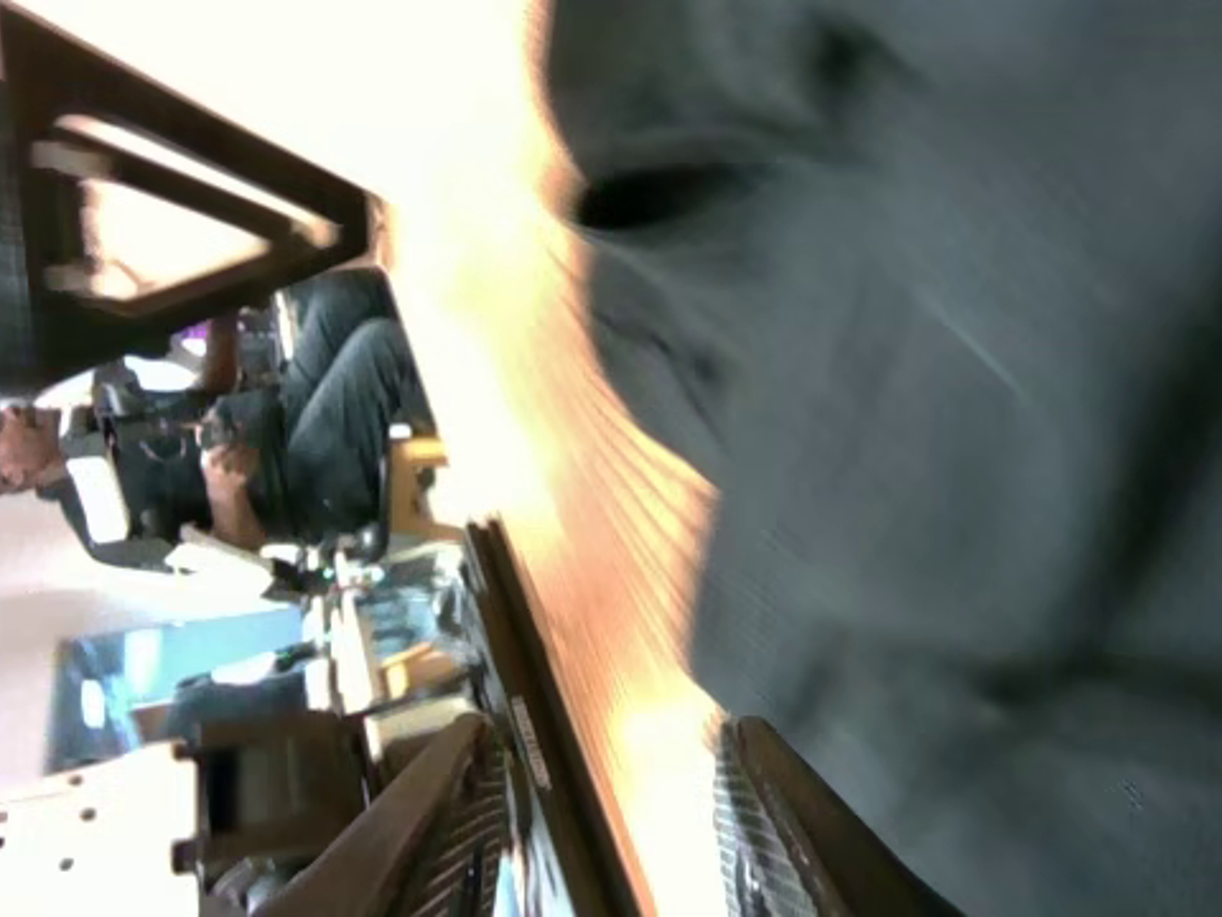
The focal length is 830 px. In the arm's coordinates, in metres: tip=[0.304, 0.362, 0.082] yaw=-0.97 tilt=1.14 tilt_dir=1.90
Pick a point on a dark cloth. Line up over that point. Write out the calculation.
Dark cloth: pixel (1169, 584)
Where the gripper would land: (1110, 631)
Gap right in the picture ≈ 0.008 m
Gap up in the picture ≈ 0.009 m
Picture right, in the arm's axes = (cos(yaw), sin(yaw)) = (cos(-0.97), sin(-0.97)) = (0.565, -0.825)
Picture up, in the arm's axes = (-sin(yaw), cos(yaw)) = (0.825, 0.565)
Move = gap right × picture right + gap up × picture up = 0.008 × (0.565, -0.825) + 0.009 × (0.825, 0.565) = (0.012, -0.002) m
Goal = tip + move = (0.304, 0.362) + (0.012, -0.002) = (0.316, 0.360) m
Distance to move = √(0.012² + (-0.002)²) = 0.012 m
Lined up already (within 0.02 m)? 0.012 < 0.02, so yes
